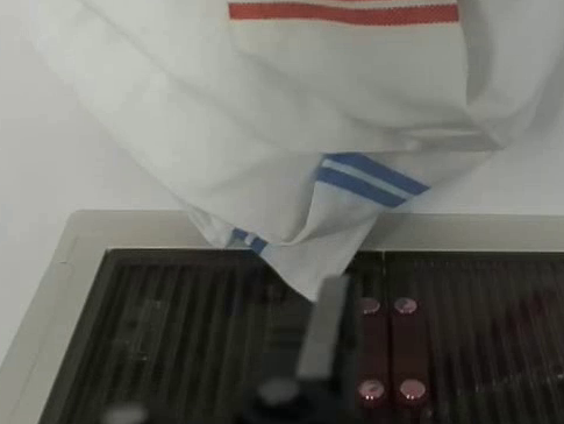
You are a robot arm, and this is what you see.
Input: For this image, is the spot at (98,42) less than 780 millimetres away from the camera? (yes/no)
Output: yes
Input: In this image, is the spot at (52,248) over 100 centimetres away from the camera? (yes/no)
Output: no
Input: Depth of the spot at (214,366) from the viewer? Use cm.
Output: I'd say 53.3 centimetres.
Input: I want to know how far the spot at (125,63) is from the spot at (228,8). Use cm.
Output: Approximately 7.7 centimetres.
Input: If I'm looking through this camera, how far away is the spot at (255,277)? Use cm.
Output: I'd estimate 60.1 centimetres.
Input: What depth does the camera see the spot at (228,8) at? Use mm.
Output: I'd say 506 millimetres.
